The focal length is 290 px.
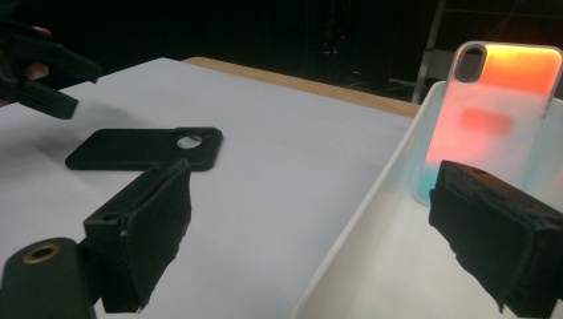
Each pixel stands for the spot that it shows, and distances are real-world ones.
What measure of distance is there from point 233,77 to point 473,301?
19.14 inches

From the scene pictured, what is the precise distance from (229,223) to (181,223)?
168 mm

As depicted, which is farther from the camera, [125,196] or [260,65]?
[260,65]

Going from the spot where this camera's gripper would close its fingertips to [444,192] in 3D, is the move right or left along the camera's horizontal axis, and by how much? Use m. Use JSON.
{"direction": "right", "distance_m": 0.043}

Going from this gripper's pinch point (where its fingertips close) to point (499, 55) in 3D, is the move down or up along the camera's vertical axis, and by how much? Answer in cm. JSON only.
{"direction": "up", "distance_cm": 9.1}

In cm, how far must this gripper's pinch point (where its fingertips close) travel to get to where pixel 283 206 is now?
16.1

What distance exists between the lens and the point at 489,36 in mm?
1470

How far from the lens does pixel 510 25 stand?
1.41m

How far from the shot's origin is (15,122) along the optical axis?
40.9 centimetres

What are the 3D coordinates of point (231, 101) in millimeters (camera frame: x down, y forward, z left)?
(-91, 458, 78)

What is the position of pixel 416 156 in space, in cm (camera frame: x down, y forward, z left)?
(-0.2, 26.1, -12.3)

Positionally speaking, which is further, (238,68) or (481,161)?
(238,68)

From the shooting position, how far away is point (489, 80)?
238 mm

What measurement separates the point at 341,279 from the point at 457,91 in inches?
7.89

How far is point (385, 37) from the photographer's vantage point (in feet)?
5.29

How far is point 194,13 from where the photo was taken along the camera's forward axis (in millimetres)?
1465

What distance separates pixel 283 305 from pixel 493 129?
22.0 cm

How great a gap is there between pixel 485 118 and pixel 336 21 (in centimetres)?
195.8

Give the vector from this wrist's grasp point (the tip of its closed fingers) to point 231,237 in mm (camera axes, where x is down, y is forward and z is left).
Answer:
(59, 128, 50)

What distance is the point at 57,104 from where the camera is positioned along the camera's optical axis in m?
0.27

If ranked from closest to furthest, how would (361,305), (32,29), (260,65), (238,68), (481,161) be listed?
(361,305) → (481,161) → (32,29) → (238,68) → (260,65)

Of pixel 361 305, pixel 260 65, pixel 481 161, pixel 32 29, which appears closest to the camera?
pixel 361 305

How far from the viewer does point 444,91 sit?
10.13 inches

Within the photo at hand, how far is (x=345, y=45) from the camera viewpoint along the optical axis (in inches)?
80.28

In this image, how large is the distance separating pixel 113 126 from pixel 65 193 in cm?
13.6

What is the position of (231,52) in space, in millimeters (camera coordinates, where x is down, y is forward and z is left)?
(-594, 1611, 275)

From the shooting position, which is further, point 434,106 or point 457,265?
point 434,106
